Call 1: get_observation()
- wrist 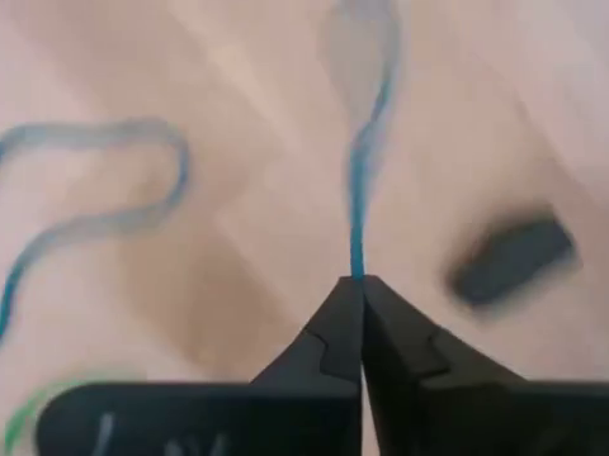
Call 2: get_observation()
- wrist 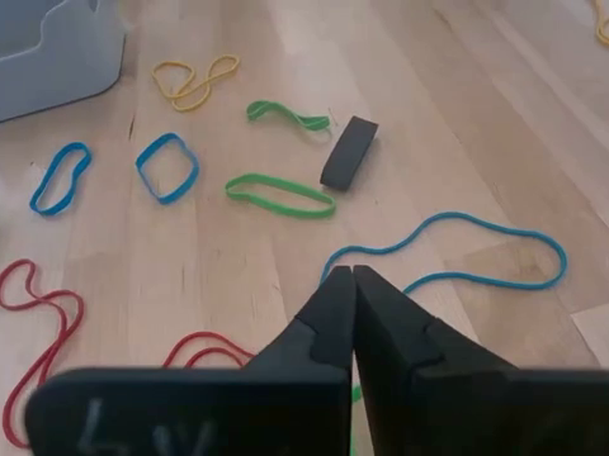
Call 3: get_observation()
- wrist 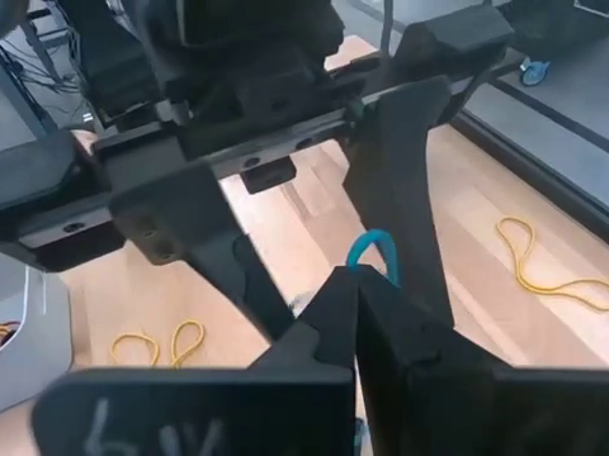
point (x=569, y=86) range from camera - 71.7 in
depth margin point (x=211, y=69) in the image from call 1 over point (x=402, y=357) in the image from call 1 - 4.2 in
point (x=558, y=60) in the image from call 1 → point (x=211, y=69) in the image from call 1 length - 6.3 in
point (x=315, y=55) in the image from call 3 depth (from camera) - 5.5 in
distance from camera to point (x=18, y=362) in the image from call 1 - 6.7 in
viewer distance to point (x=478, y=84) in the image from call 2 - 12.3 in
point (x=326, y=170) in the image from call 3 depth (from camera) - 20.2 in
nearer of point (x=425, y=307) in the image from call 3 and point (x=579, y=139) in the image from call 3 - point (x=425, y=307) in the image from call 3
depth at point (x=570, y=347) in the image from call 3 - 13.2 in
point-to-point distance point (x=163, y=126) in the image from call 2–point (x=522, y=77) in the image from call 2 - 11.3 in
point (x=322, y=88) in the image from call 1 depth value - 7.0 in
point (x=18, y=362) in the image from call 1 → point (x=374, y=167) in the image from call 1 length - 6.8 in
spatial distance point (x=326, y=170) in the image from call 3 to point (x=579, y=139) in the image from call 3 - 61.2 in
